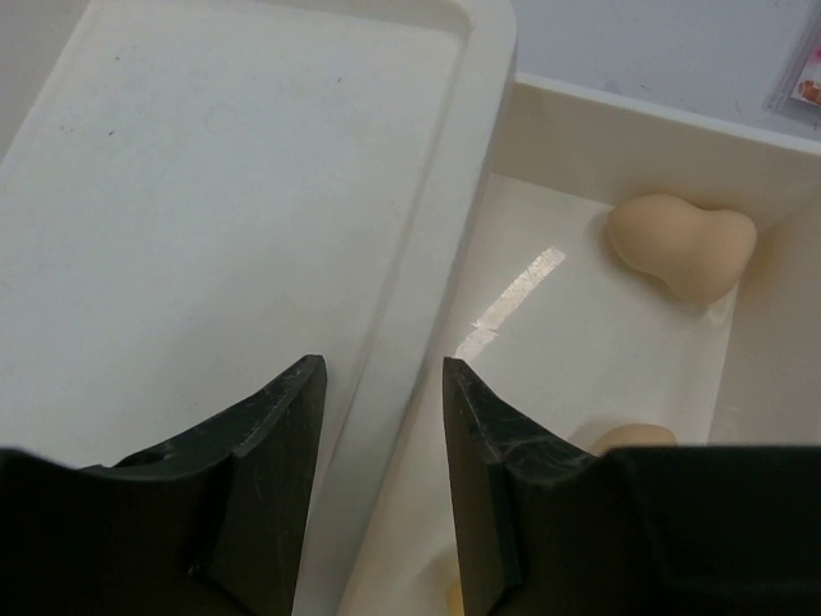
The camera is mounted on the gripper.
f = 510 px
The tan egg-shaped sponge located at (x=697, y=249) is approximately 0.034 metres in width.
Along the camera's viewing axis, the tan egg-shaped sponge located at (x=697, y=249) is 0.193 metres out.
